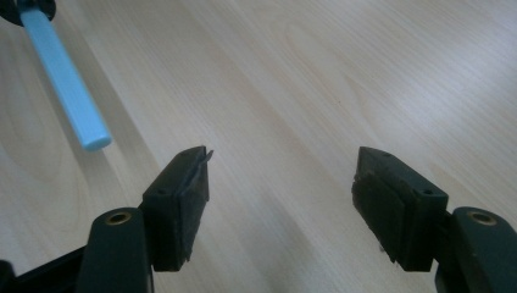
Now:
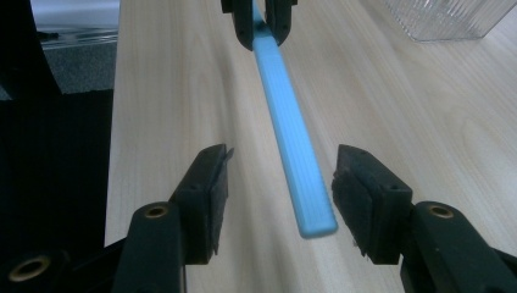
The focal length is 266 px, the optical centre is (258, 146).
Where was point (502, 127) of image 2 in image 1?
[318, 25]
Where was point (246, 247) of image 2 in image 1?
[82, 180]
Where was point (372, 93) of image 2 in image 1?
[202, 17]
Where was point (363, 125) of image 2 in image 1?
[196, 45]
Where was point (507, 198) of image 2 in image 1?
[326, 76]
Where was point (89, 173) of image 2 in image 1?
out of view
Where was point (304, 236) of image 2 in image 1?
moved
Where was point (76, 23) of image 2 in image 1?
out of view
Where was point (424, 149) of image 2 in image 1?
[255, 54]
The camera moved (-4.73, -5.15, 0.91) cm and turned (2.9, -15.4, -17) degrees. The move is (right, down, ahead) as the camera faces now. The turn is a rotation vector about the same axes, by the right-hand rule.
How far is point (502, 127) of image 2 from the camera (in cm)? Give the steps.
In image 1: (318, 25)
Lens distortion: small
Without the rotation = (318, 25) rotated by (-2.9, 15.4, 17) degrees = (433, 63)
Parallax in x = 433 − 502 = -69 px
Pixels from centre = 433 − 258 = 175 px
Depth = (focal length × move right − pixels from centre × move ahead) ÷ parallax = (266 × (-4.73) − 175 × 0.91) ÷ (-69) = (-1258.18 − 159.25) ÷ (-69) = -1417.43 ÷ (-69) = 20.5 cm
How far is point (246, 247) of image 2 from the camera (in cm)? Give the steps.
In image 1: (82, 180)
Lens distortion: small
Without the rotation = (82, 180) rotated by (-2.9, 15.4, 17) degrees = (166, 152)
Parallax in y = 152 − 247 = -95 px
Pixels from centre = 152 − 146 = 6 px
Depth = (focal length × move down − pixels from centre × move ahead) ÷ parallax = (266 × (-5.15) − 6 × 0.91) ÷ (-95) = (-1369.9 − 5.46) ÷ (-95) = -1375.36 ÷ (-95) = 14.5 cm
